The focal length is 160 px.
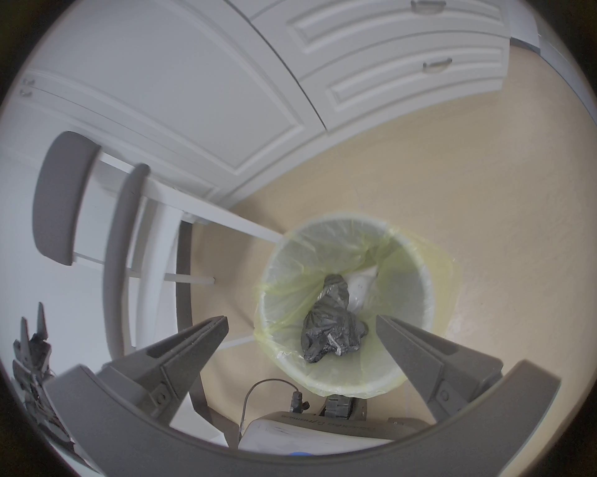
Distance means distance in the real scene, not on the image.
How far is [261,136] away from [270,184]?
0.231m

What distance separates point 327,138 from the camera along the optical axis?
0.487m

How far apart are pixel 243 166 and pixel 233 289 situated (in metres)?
0.483

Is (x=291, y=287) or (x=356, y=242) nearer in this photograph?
(x=356, y=242)

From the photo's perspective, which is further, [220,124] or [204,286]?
[204,286]

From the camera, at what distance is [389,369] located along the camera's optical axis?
12.6cm

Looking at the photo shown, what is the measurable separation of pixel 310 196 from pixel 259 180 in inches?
9.67

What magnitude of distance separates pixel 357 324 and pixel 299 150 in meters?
0.539

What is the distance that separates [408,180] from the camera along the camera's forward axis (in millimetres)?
372

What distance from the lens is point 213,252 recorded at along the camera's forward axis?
0.768 metres

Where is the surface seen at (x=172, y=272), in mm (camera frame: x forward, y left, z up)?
(782, 734, -192)

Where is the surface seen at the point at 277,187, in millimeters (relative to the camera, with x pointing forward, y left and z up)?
(623, 85, 208)

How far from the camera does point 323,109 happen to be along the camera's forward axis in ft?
1.236

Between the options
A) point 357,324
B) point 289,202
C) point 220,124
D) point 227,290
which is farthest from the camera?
point 227,290

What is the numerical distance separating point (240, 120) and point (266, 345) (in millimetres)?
520

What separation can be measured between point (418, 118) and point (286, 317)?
67.6 cm

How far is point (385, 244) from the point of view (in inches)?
6.93

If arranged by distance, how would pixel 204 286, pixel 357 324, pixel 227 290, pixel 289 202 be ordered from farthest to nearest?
pixel 204 286 > pixel 227 290 > pixel 289 202 > pixel 357 324

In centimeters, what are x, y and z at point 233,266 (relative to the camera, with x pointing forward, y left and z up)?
(65.6, 27.5, -11.5)

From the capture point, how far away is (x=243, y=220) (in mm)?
302

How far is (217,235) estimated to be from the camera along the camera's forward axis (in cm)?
77.9

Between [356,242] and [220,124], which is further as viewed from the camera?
[220,124]

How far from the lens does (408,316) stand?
0.152 meters
